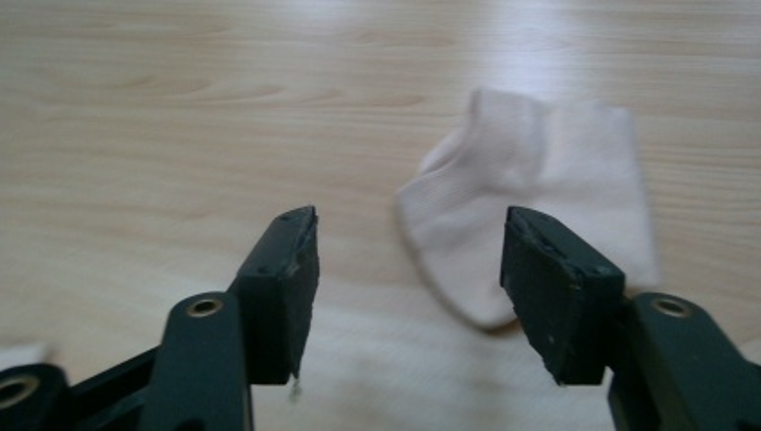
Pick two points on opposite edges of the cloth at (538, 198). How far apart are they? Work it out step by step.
True span: about 10.7 cm
Edges: (400, 225), (641, 179)
Span in pixels = sqrt((641 - 400)^2 + (225 - 179)^2) = 245 px
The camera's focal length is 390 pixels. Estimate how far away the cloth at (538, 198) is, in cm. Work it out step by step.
Depth = focal length * true span / span in pixels = 390 * 10.7 / 245 = 17.0 cm
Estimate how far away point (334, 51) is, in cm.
24.5
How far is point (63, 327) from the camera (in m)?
0.151
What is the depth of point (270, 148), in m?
0.199
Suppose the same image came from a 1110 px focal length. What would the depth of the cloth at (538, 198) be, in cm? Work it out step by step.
Depth = focal length * true span / span in pixels = 1110 * 10.7 / 245 = 48.5 cm
